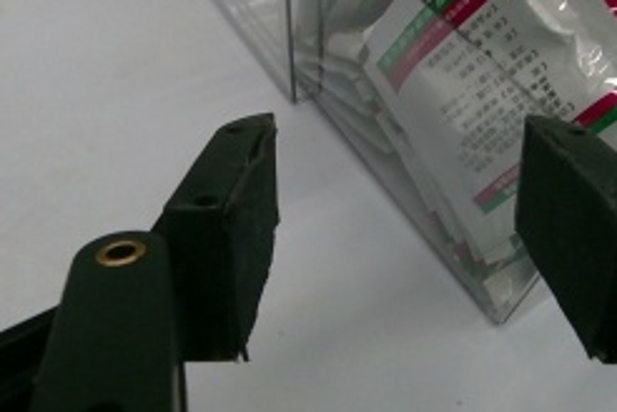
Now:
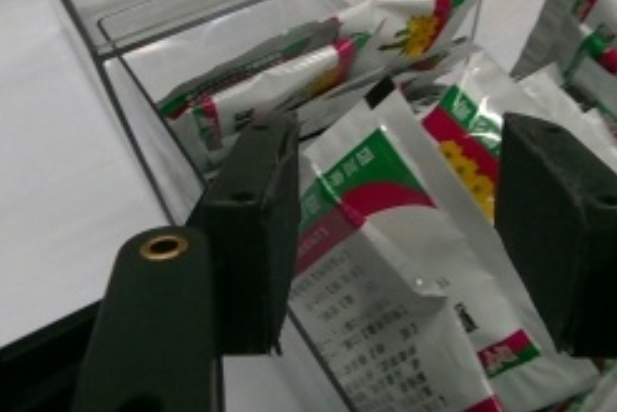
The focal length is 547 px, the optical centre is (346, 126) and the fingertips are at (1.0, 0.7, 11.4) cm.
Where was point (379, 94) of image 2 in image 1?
out of view
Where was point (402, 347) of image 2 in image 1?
[533, 81]
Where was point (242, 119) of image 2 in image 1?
out of view
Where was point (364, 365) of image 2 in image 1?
[496, 105]
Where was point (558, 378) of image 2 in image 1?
out of view
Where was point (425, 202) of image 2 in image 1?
out of view
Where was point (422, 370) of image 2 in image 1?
[553, 89]
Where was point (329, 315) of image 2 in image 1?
[465, 72]
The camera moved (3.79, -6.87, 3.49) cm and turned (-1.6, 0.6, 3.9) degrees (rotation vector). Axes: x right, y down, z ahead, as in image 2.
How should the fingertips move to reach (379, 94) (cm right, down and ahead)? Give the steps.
In image 1: out of view, so can't triangulate
Depth ≈ 13.8 cm
Right of the camera = (x - centre x) · depth / focal length = (379 - 346) · 13.8 / 547 = 0.8 cm
Down from the camera = (y - centre y) · depth / focal length = (94 - 126) · 13.8 / 547 = -0.8 cm
From the fingertips = (right, down, depth) - fingertips = (0.8, -0.8, 13.8) - (1.0, 0.7, 11.4) = (-0.2, -1.5, 2.4) cm
If I closed now, would that point be between the fingertips? no
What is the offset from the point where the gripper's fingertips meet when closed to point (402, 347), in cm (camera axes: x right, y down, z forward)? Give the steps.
In image 1: (533, 81)
Lens distortion: small
Corrected for the turn = (533, 81) rotated by (1.6, -0.6, -3.9) degrees = (523, 53)
Parallax in y = 53 - 347 = -294 px
Pixels from centre = 53 - 126 = -73 px
Depth = (focal length · move down - pixels from centre · move ahead) / parallax = (547 · (-6.87) - (-73) · 3.49) / (-294) = (-3757.89 - (-254.77)) / (-294) = -3503.12 / (-294) = 11.9 cm
Right of the camera = (x - centre x) · depth / focal length = (402 - 346) · 11.9 / 547 = 1.2 cm
Down from the camera = (y - centre y) · depth / focal length = (347 - 126) · 11.9 / 547 = 4.8 cm
From the fingertips = (right, down, depth) - fingertips = (1.2, 4.8, 11.9) - (1.0, 0.7, 11.4) = (0.2, 4.1, 0.5) cm
If I closed now, would that point be between the fingertips? no
